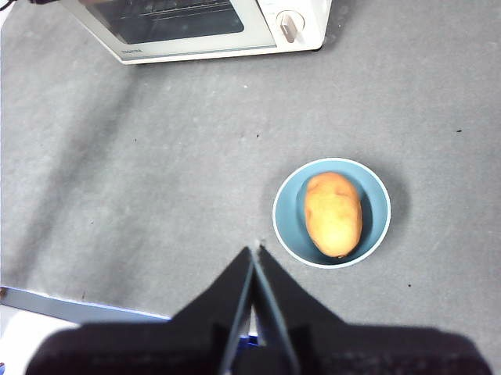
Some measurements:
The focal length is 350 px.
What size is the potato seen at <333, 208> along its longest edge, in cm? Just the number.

8.9

